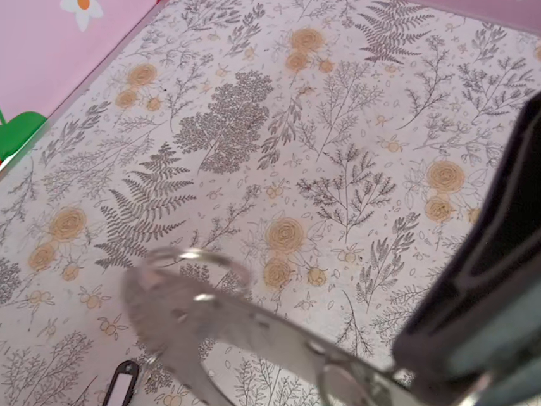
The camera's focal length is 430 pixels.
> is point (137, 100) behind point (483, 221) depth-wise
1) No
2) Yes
2)
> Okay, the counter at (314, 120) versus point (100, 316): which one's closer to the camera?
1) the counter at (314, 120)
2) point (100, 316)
2)
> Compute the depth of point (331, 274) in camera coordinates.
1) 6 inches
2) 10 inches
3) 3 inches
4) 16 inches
4)
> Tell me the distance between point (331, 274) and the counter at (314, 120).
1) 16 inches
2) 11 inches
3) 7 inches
3)
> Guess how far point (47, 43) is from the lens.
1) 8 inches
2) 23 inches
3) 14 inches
2)
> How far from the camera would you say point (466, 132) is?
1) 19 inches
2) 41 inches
1)
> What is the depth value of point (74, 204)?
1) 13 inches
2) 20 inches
2)
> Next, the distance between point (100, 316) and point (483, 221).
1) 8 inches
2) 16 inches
2)
